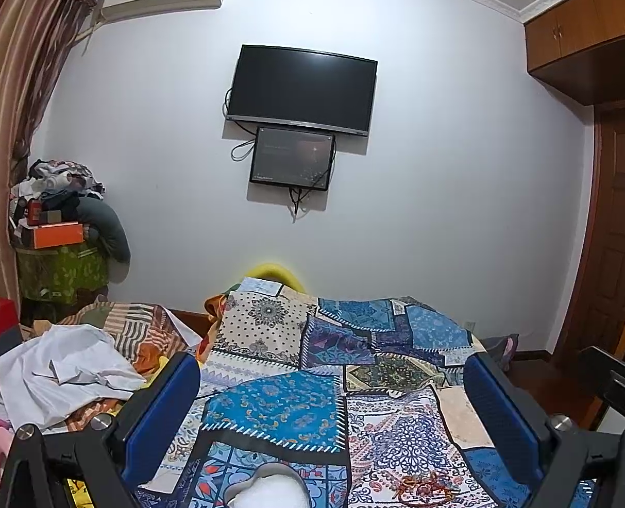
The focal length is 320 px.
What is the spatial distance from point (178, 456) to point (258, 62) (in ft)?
5.531

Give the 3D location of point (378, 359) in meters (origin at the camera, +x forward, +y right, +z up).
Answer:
(0.706, 0.154, -0.249)

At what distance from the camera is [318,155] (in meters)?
1.529

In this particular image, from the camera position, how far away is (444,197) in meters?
1.664

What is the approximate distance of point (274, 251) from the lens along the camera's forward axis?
169.0 centimetres

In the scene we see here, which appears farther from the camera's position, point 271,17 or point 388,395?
point 271,17

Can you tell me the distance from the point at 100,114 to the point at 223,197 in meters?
1.026

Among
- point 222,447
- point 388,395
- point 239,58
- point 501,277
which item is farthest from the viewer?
point 501,277

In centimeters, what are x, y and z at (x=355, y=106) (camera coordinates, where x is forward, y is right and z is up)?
(149.8, 21.1, 75.9)

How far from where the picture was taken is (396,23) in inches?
57.60

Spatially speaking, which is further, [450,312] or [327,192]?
[450,312]

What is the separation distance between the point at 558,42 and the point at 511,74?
1.438 ft

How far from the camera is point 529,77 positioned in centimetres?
153.2

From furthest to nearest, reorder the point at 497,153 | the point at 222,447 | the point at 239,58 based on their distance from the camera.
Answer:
1. the point at 497,153
2. the point at 239,58
3. the point at 222,447

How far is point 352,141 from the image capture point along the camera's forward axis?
159.4cm

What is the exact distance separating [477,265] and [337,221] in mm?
909

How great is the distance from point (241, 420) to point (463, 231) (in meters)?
1.671

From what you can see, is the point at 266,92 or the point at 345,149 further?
the point at 345,149

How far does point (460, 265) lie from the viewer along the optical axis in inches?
68.69

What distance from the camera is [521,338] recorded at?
1882 millimetres

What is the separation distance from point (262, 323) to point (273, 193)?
3.186 ft

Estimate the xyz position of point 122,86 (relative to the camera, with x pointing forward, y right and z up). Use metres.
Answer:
(1.469, -1.165, 1.016)

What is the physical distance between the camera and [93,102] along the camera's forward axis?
4.820ft
